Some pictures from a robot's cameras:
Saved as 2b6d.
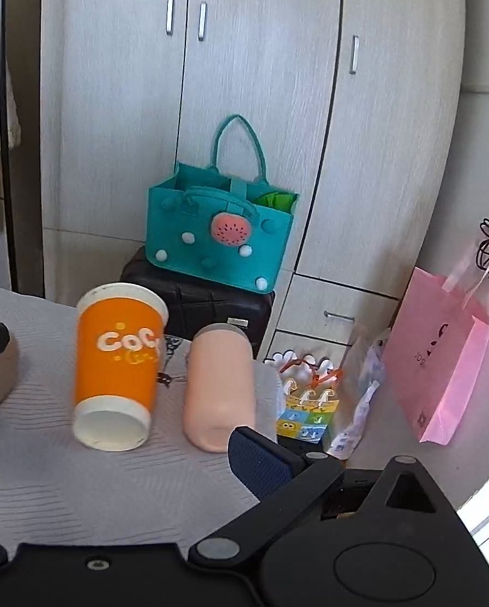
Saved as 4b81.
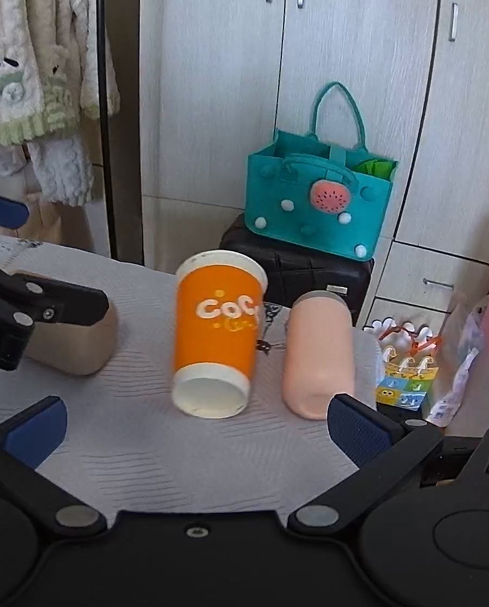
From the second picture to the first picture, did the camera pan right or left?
right
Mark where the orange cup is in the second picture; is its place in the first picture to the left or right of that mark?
left
